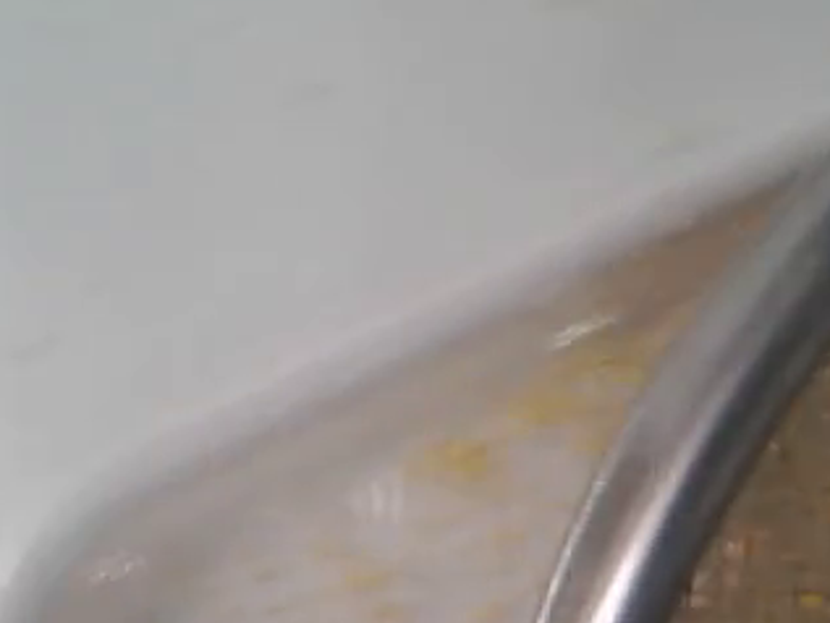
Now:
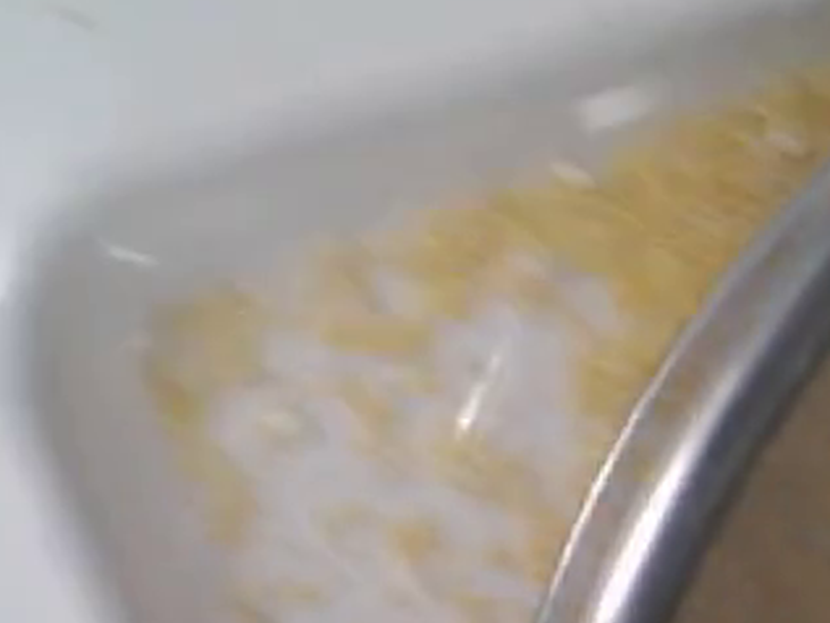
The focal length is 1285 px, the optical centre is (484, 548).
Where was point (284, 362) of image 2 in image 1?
[280, 619]
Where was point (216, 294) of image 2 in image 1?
[202, 573]
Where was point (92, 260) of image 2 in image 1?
[79, 574]
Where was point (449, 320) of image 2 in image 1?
[427, 542]
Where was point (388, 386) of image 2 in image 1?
[384, 615]
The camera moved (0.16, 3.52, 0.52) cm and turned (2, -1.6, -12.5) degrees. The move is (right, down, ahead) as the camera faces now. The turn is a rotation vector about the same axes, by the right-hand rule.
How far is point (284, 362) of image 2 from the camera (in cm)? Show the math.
Match in image 1: (280, 619)
Lens distortion: small
With the camera's turn undone = (280, 619) rotated by (-2, 1.6, 12.5) degrees = (301, 621)
Shift in y = 621 - 362 = 259 px
Pixels from centre = 621 - 548 = 73 px
Depth = (focal length · move down - pixels from centre · move ahead) / shift = (1285 · 3.52 - 73 · 0.52) / 259 = (4523.2 - 37.96) / 259 = 4485.24 / 259 = 17.3 cm
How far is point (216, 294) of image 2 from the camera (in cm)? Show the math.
Match in image 1: (202, 573)
Lens distortion: small
With the camera's turn undone = (202, 573) rotated by (-2, 1.6, 12.5) degrees = (235, 560)
Shift in y = 560 - 294 = 266 px
Pixels from centre = 560 - 548 = 12 px
Depth = (focal length · move down - pixels from centre · move ahead) / shift = (1285 · 3.52 - 12 · 0.52) / 266 = (4523.2 - 6.24) / 266 = 4516.96 / 266 = 17.0 cm
